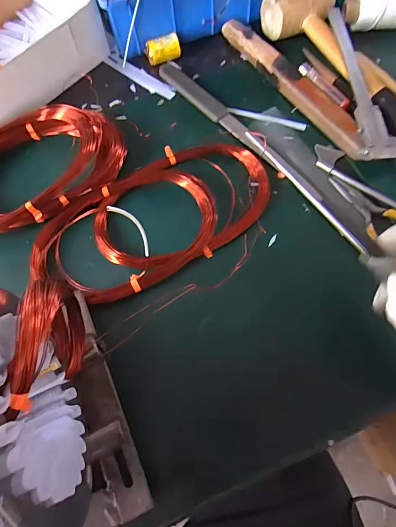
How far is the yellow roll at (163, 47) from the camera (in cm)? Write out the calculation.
Opposite edges: (145, 55), (179, 44)
True span ~ 5.1 cm
Span in pixels = sqrt((179 - 145)**2 + (55 - 44)**2) = 36 px
Focal length ~ 340 px
Distance = focal length * true span / span in pixels = 340 * 5.1 / 36 = 48.2 cm
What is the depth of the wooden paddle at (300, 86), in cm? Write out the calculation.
Opposite edges: (226, 22), (365, 150)
True span ~ 24.5 cm
Span in pixels = sqrt((365 - 226)**2 + (150 - 22)**2) = 189 px
Distance = focal length * true span / span in pixels = 340 * 24.5 / 189 = 44.1 cm
